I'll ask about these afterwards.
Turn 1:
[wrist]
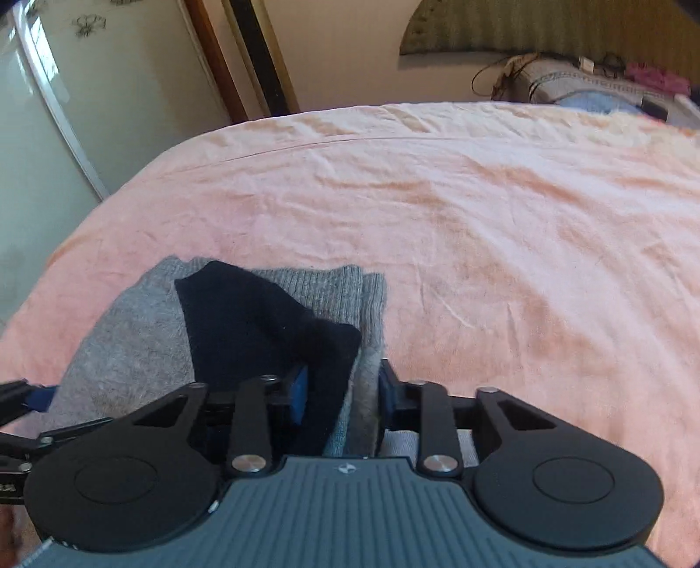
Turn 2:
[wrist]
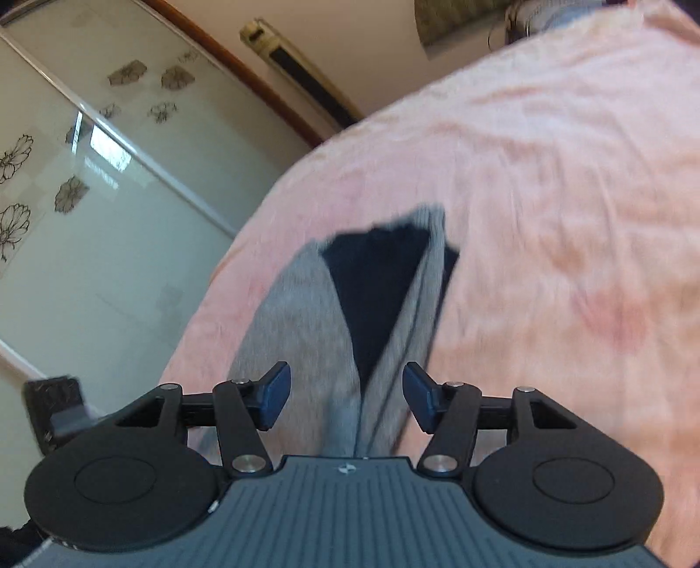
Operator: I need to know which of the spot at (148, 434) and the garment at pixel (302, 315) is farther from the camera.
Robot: The garment at pixel (302, 315).
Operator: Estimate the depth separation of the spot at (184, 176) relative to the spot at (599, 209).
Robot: 84.3 cm.
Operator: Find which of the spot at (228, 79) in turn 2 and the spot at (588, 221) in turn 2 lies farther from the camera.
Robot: The spot at (228, 79) in turn 2.
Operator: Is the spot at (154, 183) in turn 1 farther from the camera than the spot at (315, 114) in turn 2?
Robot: No.
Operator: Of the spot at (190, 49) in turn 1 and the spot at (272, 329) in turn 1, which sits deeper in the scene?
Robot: The spot at (190, 49) in turn 1.
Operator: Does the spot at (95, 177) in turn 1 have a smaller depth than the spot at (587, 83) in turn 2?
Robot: No.
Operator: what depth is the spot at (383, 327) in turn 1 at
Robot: 17.6 cm.
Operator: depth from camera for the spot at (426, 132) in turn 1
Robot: 33.2 cm.
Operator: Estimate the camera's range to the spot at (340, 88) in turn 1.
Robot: 106.2 cm.
